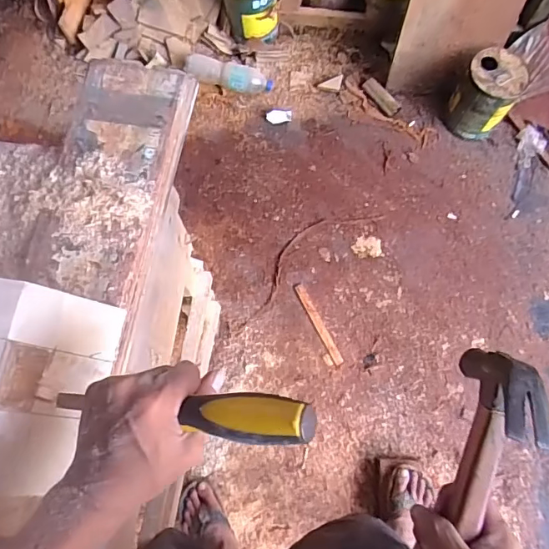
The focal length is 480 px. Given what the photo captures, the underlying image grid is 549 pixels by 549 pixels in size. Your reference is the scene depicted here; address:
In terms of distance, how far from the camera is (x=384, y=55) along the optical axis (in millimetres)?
1651

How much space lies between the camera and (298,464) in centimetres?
122.7

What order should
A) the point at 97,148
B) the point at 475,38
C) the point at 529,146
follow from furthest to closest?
the point at 529,146 > the point at 475,38 > the point at 97,148

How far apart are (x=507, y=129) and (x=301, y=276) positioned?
87.8 cm

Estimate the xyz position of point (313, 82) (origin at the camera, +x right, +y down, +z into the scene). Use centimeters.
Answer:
(13.1, -64.9, 160.3)

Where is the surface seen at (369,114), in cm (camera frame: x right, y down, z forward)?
(31.1, -52.5, 156.2)

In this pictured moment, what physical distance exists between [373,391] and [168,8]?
139.8 cm

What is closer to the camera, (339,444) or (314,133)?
(339,444)

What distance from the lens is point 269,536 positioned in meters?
1.17

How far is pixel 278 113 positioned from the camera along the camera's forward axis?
1551 mm

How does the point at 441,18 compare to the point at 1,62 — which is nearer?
the point at 441,18

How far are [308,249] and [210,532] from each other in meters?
0.78

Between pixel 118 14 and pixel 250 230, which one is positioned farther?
pixel 118 14

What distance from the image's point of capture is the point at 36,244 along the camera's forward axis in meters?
0.51

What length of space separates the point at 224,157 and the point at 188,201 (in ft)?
0.61

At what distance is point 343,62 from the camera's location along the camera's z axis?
163.5 centimetres

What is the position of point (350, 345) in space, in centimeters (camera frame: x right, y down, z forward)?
(21.4, 20.0, 133.0)

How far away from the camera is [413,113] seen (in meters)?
1.59

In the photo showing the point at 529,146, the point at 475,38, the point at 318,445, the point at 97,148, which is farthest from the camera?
the point at 529,146

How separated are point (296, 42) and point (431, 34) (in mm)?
473

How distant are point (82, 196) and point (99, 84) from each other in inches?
6.03

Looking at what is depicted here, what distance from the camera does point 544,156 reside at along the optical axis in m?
1.55

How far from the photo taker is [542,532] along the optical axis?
1201 millimetres
